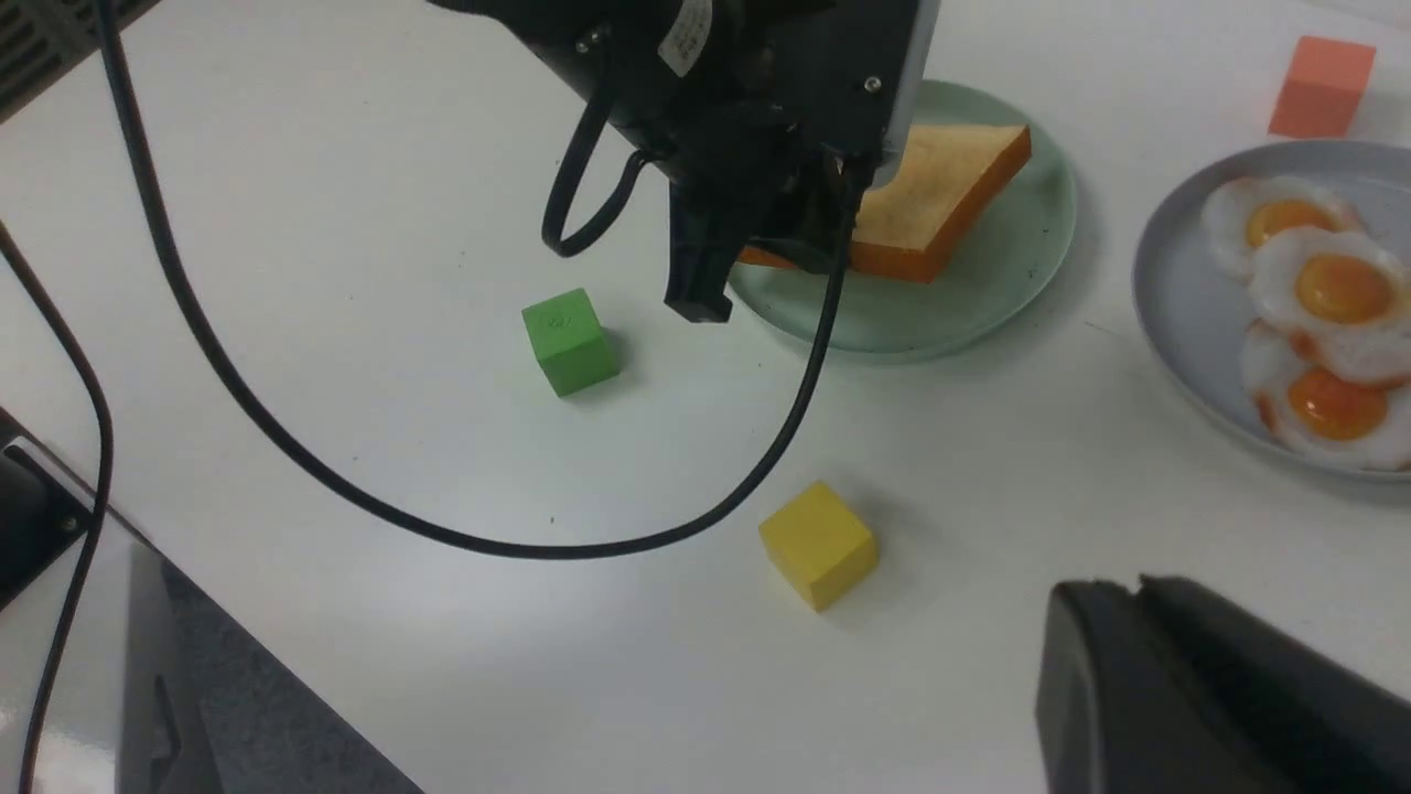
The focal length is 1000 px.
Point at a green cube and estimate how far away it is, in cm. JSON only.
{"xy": [575, 354], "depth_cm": 49.4}
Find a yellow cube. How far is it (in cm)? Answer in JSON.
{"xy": [820, 544], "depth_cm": 41.5}
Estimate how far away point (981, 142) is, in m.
0.494
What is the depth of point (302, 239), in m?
0.615
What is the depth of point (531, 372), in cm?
53.0
